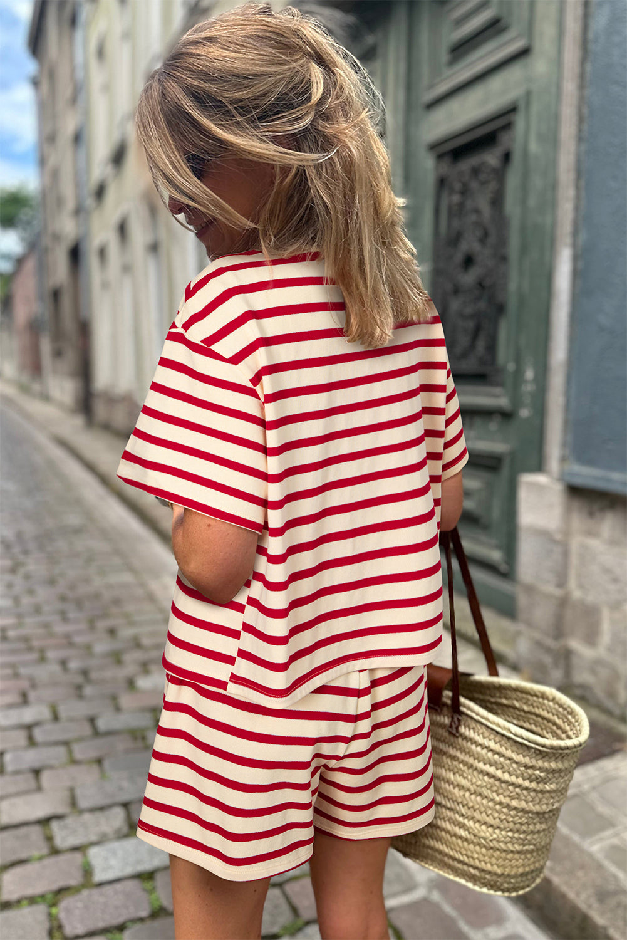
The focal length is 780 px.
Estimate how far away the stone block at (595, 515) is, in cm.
322.3
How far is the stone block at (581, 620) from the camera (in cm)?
331.4
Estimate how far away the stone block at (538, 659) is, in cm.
349.2
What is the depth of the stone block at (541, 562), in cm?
344.3
